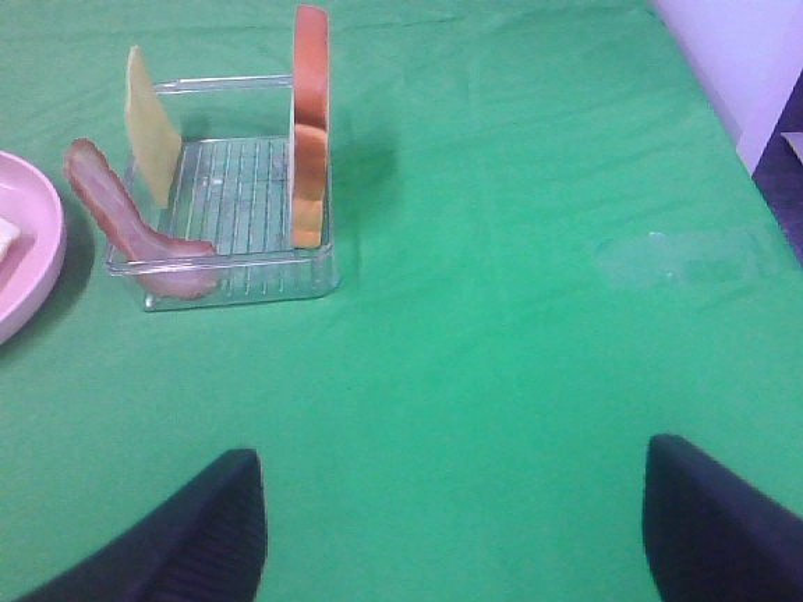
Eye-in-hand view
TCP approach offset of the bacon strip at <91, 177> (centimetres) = 30.5
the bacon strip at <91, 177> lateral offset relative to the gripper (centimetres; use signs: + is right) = -19.6
